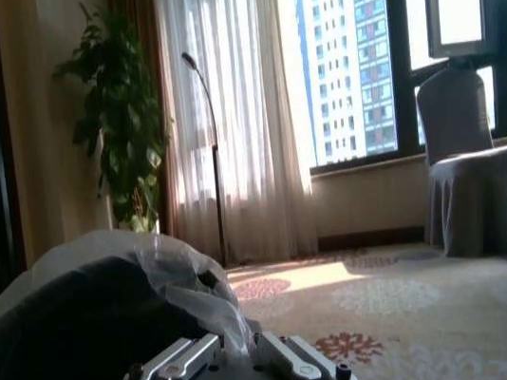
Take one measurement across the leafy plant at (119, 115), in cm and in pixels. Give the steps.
Actual span ≈ 62.2 cm
Edges: (74, 128), (158, 104)
Span in the image = √((158 - 74)² + (128 - 104)²) = 87 px
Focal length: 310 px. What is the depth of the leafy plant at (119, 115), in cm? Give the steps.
Depth = focal length × actual span / span in the image = 310 × 62.2 / 87 = 221.6 cm
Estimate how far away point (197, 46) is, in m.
2.768
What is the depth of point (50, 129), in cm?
225.5
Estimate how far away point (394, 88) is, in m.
2.315
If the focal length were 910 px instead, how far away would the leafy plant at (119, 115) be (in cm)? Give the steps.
Depth = focal length × actual span / span in the image = 910 × 62.2 / 87 = 650.6 cm
